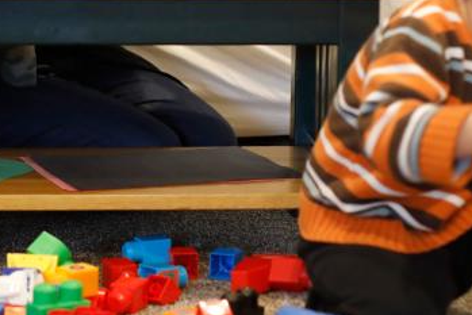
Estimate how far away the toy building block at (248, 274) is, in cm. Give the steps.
Edges: (231, 274), (270, 274)
Physical size ≈ 4.4 cm
Apparent size = 270 - 231 = 39 px
Focal length ≈ 1470 px
Depth = focal length · physical size / apparent size = 1470 · 4.4 / 39 = 165.8 cm
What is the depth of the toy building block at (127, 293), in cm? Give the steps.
Edges: (101, 298), (147, 298)
Physical size ≈ 4.8 cm
Apparent size = 147 - 101 = 46 px
Depth = focal length · physical size / apparent size = 1470 · 4.8 / 46 = 153.4 cm
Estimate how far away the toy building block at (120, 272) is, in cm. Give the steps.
Edges: (100, 271), (138, 272)
Physical size ≈ 4.3 cm
Apparent size = √((138 - 100)² + (272 - 271)²) = 38 px
Depth = focal length · physical size / apparent size = 1470 · 4.3 / 38 = 166.3 cm
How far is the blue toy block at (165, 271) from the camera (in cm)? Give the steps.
Edges: (139, 265), (188, 279)
Physical size ≈ 5.7 cm
Apparent size = √((188 - 139)² + (279 - 265)²) = 51 px
Depth = focal length · physical size / apparent size = 1470 · 5.7 / 51 = 164.3 cm
